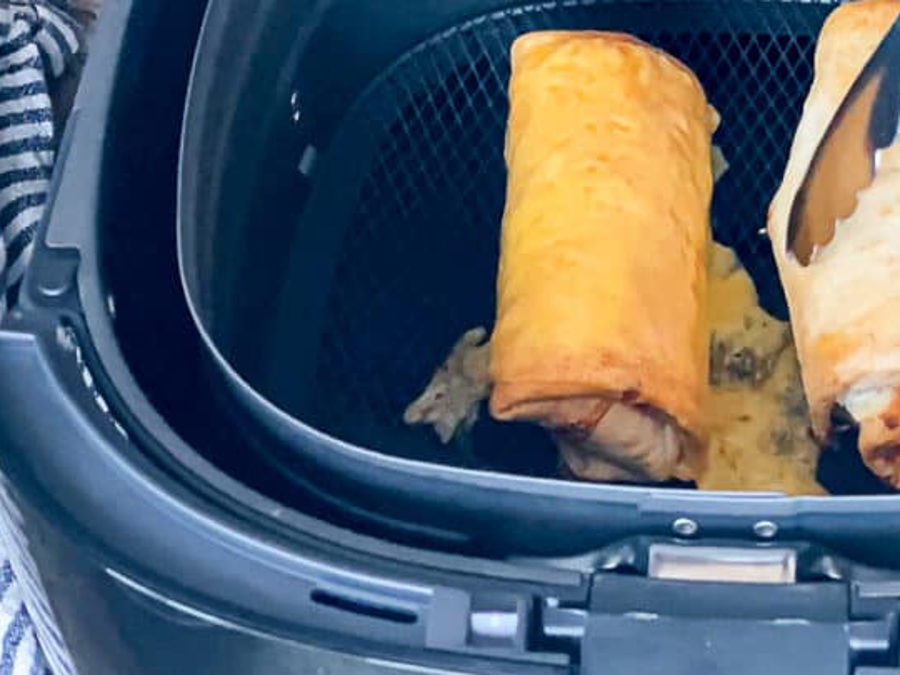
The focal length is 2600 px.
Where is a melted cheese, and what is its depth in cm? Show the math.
Location: (754, 394)
Edge pixels: (724, 245), (772, 490)
Apparent span = sqrt((772 - 724)**2 + (490 - 245)**2) = 250 px
Real span ~ 5.1 cm
Depth = focal length * real span / apparent span = 2600 * 5.1 / 250 = 53.0 cm
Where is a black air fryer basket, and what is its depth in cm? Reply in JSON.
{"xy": [742, 2], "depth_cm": 57.1}
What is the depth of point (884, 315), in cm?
50.0
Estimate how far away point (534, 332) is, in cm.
50.3
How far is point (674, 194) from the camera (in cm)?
53.2
